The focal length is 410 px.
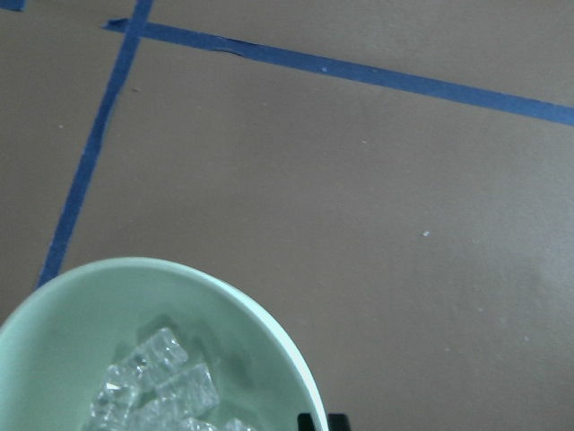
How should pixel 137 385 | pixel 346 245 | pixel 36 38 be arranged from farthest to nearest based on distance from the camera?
pixel 36 38
pixel 346 245
pixel 137 385

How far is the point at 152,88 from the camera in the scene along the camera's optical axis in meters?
0.237

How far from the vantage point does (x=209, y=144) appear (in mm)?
230

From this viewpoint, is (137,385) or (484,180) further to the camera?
(484,180)

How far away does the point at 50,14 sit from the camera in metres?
0.248

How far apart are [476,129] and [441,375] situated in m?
0.130

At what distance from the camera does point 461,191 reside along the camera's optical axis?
0.723 ft

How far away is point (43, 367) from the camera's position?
18.4 cm

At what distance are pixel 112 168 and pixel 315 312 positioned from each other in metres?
0.136

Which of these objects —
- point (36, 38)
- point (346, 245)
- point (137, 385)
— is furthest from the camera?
point (36, 38)

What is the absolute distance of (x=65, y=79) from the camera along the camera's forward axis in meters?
0.241

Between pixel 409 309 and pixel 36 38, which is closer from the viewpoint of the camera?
pixel 409 309

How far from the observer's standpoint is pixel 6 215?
23.0cm

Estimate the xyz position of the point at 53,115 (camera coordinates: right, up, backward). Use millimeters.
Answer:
(-135, 57, -238)

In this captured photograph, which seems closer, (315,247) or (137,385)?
(137,385)

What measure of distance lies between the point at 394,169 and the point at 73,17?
0.686 feet

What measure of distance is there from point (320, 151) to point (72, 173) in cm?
13.9

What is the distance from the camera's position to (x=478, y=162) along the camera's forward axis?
223 millimetres

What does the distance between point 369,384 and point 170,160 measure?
0.157 m

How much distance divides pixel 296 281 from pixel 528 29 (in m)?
0.193

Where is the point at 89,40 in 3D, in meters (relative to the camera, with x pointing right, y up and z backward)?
(-0.117, 0.102, -0.244)

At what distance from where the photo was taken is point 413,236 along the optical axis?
0.713 ft

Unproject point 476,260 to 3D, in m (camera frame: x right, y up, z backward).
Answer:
(0.097, -0.024, -0.214)
